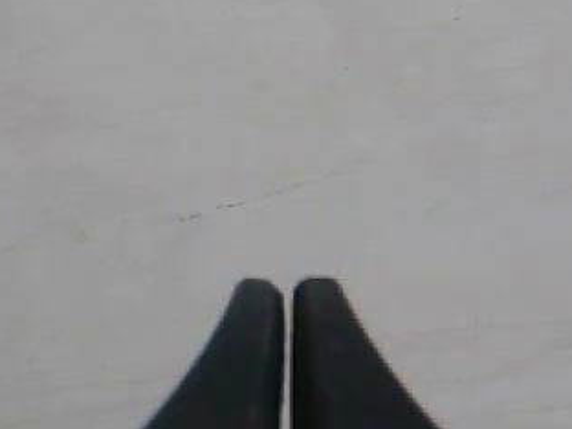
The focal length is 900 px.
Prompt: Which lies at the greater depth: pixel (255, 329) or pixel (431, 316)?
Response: pixel (431, 316)

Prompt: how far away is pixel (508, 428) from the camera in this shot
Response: ~280 mm

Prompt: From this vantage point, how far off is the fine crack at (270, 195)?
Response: ~337 mm

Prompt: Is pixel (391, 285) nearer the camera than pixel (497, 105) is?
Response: yes

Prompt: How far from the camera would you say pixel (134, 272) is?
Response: ~311 mm

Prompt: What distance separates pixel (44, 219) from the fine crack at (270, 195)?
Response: ~81 mm

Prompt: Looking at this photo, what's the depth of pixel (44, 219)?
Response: ~324 mm

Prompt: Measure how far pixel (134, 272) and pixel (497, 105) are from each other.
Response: ~170 mm

